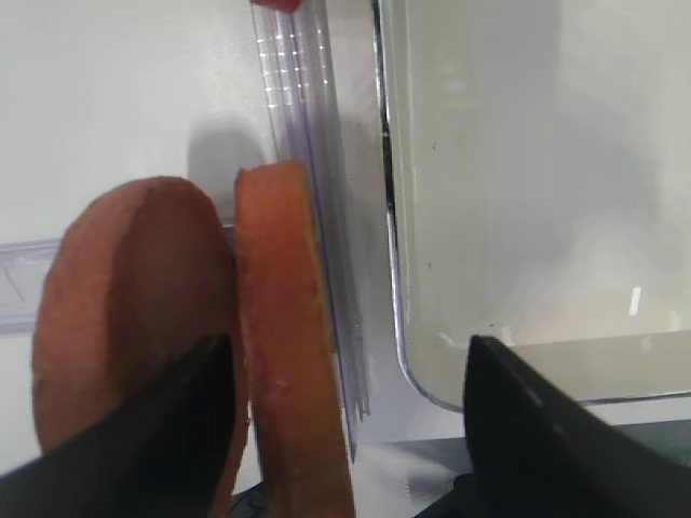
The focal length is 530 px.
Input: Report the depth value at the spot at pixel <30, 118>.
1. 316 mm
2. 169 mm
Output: 2. 169 mm
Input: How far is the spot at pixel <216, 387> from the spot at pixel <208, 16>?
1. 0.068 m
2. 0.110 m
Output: 2. 0.110 m
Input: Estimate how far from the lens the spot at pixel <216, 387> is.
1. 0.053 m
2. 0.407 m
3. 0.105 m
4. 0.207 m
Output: 3. 0.105 m
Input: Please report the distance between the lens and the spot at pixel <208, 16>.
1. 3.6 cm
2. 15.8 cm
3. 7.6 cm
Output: 2. 15.8 cm
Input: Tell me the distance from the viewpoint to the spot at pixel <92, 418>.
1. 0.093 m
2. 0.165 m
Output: 1. 0.093 m
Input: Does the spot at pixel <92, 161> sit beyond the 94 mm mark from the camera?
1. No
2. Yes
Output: 2. Yes
